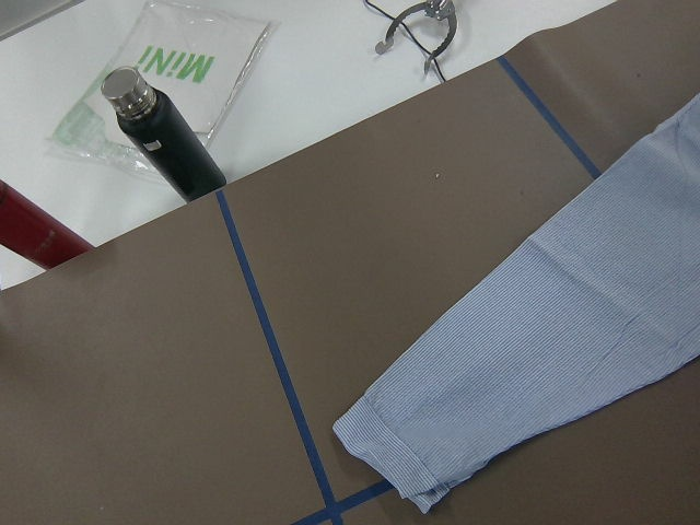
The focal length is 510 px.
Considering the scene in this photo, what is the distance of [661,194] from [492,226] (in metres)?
0.177

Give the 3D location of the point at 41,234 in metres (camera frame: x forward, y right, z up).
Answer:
(0.644, -0.393, 0.039)

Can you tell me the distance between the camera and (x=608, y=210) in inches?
21.28

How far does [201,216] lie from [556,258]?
0.418 meters

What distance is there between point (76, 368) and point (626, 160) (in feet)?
2.166

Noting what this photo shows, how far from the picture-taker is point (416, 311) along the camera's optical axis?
0.535 m

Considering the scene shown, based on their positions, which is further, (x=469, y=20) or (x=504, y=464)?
(x=469, y=20)

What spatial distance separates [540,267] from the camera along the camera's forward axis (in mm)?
529

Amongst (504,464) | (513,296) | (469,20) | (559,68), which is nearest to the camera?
(504,464)

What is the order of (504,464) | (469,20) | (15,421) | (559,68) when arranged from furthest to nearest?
(469,20) > (559,68) > (15,421) > (504,464)

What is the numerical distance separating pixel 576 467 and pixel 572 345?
4.38 inches

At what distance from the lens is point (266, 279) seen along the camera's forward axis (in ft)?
1.913

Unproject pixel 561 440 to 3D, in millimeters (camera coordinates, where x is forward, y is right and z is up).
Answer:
(460, 191, -158)

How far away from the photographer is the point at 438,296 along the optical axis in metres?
0.537

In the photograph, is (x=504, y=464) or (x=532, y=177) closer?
(x=504, y=464)

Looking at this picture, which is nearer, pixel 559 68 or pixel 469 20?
pixel 559 68

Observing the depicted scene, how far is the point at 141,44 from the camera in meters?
0.950

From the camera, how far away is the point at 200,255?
24.15 inches

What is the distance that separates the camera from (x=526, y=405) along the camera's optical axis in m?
0.476

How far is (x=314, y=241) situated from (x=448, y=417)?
24.5 centimetres

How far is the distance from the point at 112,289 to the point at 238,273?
16.2 centimetres

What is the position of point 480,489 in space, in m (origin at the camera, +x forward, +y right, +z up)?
(0.457, 0.117, -0.201)

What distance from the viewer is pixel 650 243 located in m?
0.518
